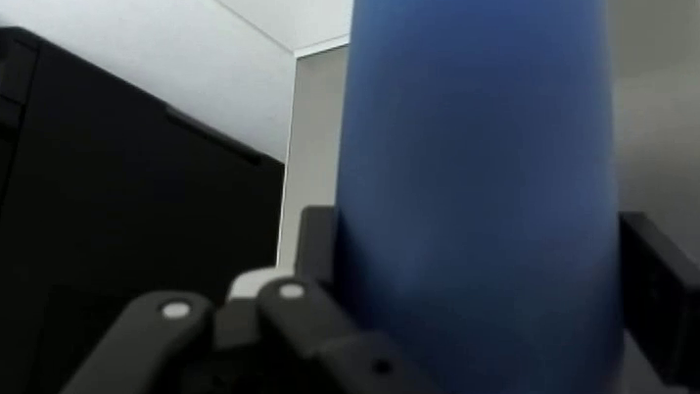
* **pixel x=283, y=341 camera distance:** 11.0 cm
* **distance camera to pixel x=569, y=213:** 14.2 cm
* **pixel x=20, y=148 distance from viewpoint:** 36.4 cm
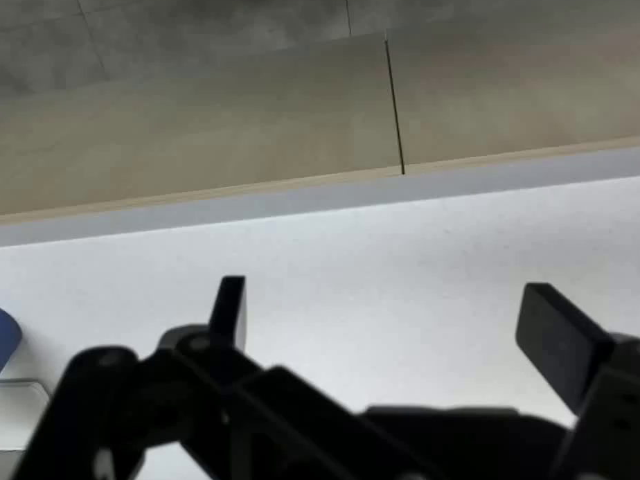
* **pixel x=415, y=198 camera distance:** 37.1 cm
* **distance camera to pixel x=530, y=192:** 35.8 cm
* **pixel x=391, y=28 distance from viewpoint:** 110.6 cm
